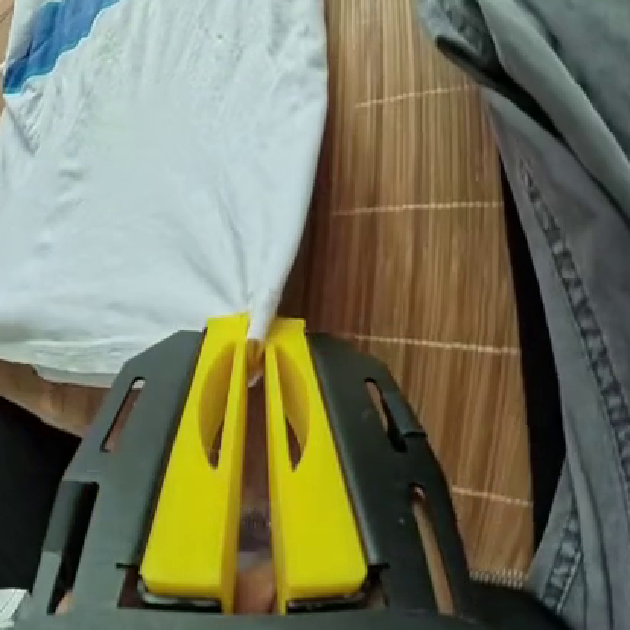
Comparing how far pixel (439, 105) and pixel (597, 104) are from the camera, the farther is pixel (439, 105).
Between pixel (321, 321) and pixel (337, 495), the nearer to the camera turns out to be pixel (337, 495).
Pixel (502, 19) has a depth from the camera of 12 centimeters.
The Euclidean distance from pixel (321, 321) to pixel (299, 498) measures 17 centimeters.
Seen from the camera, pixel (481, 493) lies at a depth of 18 centimeters.
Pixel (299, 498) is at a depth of 7 centimeters.
